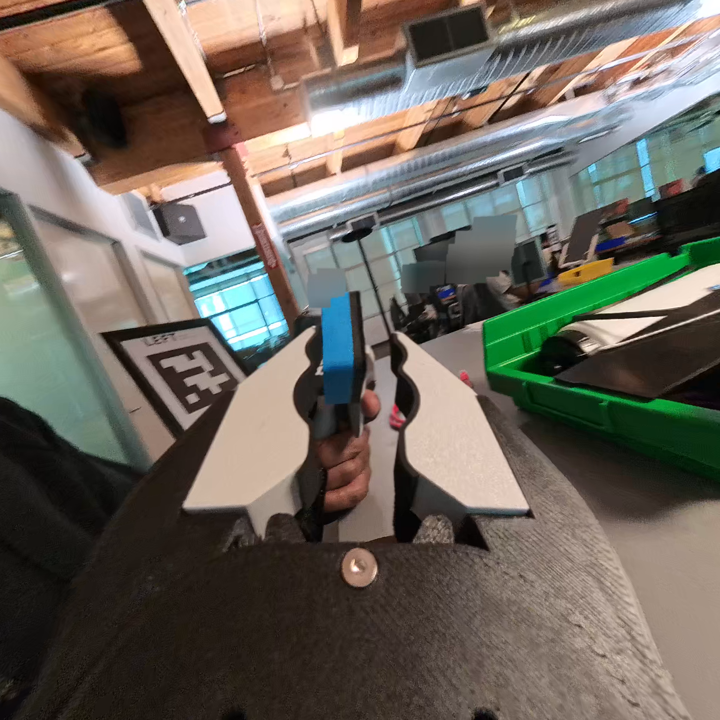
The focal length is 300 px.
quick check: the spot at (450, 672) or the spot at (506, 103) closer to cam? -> The spot at (450, 672) is nearer the lens.
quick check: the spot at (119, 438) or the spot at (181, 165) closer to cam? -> The spot at (119, 438) is nearer the lens.
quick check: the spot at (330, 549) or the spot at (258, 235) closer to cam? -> The spot at (330, 549) is nearer the lens.
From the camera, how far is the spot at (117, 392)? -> 2.12 metres from the camera.
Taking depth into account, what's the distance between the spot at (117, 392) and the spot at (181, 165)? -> 2.22 metres or so.
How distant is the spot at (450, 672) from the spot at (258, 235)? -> Straight line: 3.40 metres.
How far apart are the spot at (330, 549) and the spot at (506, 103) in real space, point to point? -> Looks like 6.27 metres.
